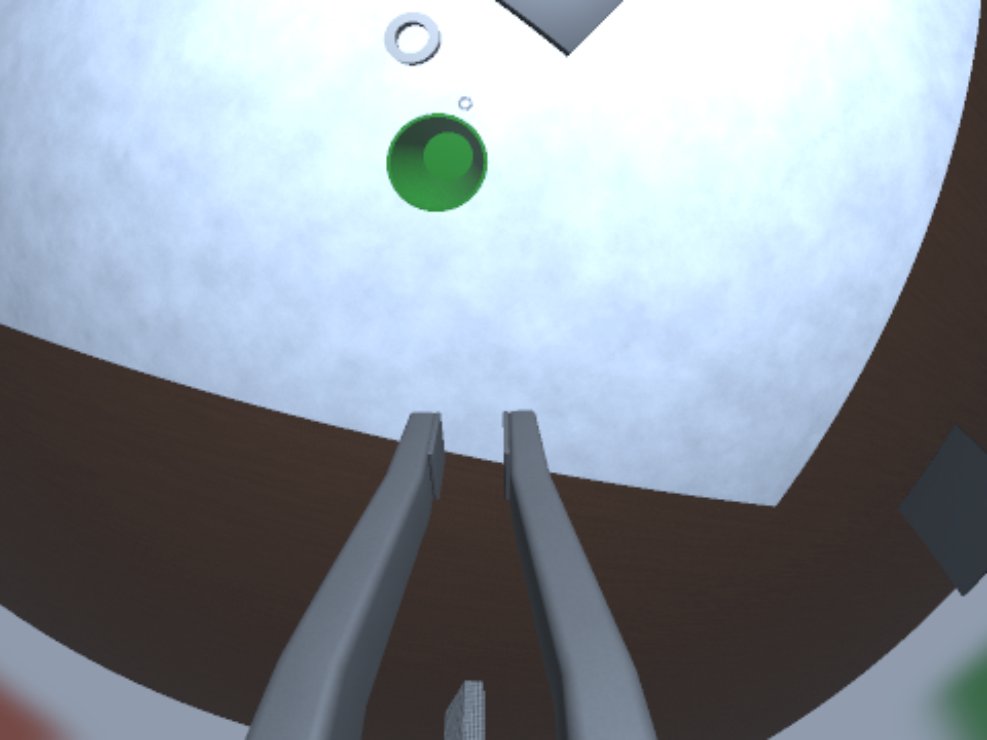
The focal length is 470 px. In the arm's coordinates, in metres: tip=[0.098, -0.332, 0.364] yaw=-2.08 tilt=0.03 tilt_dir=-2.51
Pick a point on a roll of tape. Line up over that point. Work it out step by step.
Roll of tape: at (399, 27)
Going straight down, the gripper lands at: (483, 218)
Gap right in the picture ≈ -0.071 m
Gap up in the picture ≈ 0.200 m
Picture right, in the arm's axes = (cos(yaw), sin(yaw)) = (cos(-2.08), sin(-2.08)) = (-0.487, -0.873)
Picture up, in the arm's axes = (-sin(yaw), cos(yaw)) = (0.873, -0.487)
Move = gap right × picture right + gap up × picture up = -0.071 × (-0.487, -0.873) + 0.200 × (0.873, -0.487) = (0.209, -0.035) m
Target = tip + move = (0.098, -0.332) + (0.209, -0.035) = (0.307, -0.367) m
Length of the move = √(0.209² + (-0.035)²) = 0.212 m
Lined up to begin with (within 0.02 m)? 0.212 ≥ 0.02, so no
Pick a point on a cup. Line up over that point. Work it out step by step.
Cup: at (436, 163)
Going straight down, the gripper lands at: (483, 218)
Gap right in the picture ≈ -0.043 m
Gap up in the picture ≈ 0.060 m
Picture right, in the arm's axes = (cos(yaw), sin(yaw)) = (cos(-2.08), sin(-2.08)) = (-0.487, -0.873)
Picture up, in the arm's axes = (-sin(yaw), cos(yaw)) = (0.873, -0.487)
Move = gap right × picture right + gap up × picture up = -0.043 × (-0.487, -0.873) + 0.060 × (0.873, -0.487) = (0.073, 0.008) m
Target = tip + move = (0.098, -0.332) + (0.073, 0.008) = (0.171, -0.324) m
Length of the move = √(0.073² + 0.008²) = 0.073 m
Lined up to begin with (within 0.02 m)? 0.073 ≥ 0.02, so no
